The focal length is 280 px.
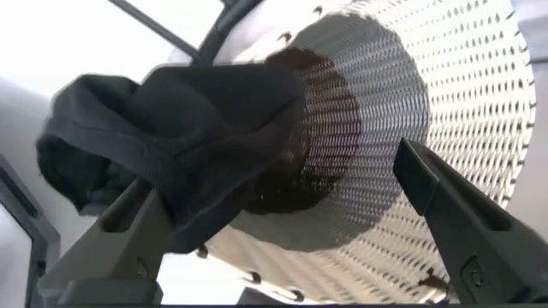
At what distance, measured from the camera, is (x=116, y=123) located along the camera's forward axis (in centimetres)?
14.4

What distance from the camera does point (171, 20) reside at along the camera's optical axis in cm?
54.8

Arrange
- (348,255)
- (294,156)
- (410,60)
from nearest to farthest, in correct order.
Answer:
(348,255)
(410,60)
(294,156)

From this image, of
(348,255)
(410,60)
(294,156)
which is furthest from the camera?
(294,156)

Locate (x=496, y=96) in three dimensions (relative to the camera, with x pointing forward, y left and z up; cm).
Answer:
(44.4, -36.3, 9.2)

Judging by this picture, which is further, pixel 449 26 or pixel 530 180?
pixel 530 180

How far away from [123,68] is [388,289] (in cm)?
56.2

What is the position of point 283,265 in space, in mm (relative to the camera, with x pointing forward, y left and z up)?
(283, -12, -115)

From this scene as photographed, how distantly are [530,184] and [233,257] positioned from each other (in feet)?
3.262

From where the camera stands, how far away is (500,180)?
1.238 feet

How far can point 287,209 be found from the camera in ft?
1.833

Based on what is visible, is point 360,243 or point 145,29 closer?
point 360,243

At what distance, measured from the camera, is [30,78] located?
0.474 m

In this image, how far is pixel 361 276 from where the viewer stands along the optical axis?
0.318 meters

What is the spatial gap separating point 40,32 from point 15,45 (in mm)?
44

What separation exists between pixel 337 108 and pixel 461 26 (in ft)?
0.929

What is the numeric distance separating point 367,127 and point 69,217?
0.629 metres

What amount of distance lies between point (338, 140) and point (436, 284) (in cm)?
39.2

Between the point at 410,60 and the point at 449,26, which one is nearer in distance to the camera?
the point at 449,26

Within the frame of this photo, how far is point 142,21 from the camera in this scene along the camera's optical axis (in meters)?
0.526

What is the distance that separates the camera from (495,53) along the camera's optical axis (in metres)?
0.399

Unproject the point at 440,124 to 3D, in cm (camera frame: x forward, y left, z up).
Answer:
(51.1, -31.1, 5.3)

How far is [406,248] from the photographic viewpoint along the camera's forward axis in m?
0.360
